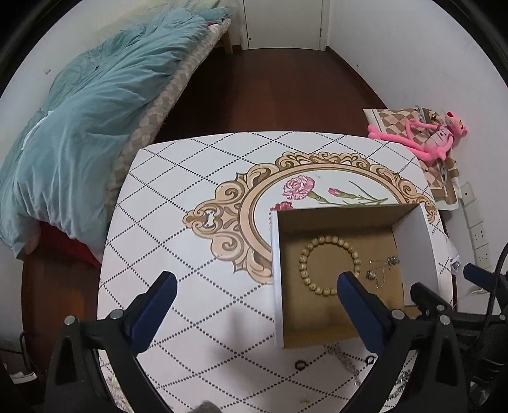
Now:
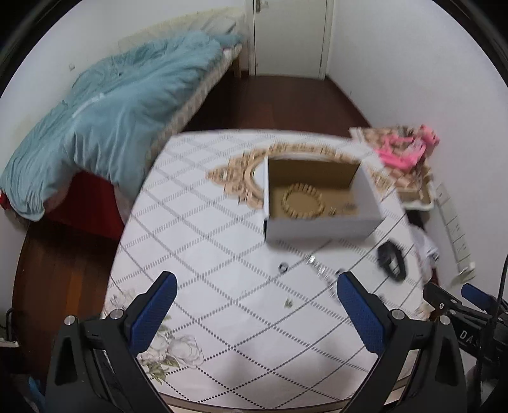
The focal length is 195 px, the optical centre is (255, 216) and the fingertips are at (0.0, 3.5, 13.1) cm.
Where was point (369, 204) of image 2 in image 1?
[424, 261]
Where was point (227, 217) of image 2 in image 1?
[220, 295]
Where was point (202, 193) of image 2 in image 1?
[182, 251]
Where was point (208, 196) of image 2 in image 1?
[190, 257]
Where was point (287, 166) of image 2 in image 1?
[307, 216]
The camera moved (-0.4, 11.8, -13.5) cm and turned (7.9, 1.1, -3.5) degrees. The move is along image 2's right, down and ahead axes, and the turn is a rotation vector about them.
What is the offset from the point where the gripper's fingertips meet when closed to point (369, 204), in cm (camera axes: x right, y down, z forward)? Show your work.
Match in image 1: (424, 261)
Lens distortion: too large to triangulate
Depth by eye ≈ 28.9 cm
Right of the camera ≈ 19.3 cm
Down from the camera ≈ -2.0 cm
Offset = (right, down, depth) − fingertips = (19.3, -2.0, 28.9) − (0.0, 3.5, 13.1) = (19.3, -5.5, 15.8) cm
Is that point where the fingertips would close? no
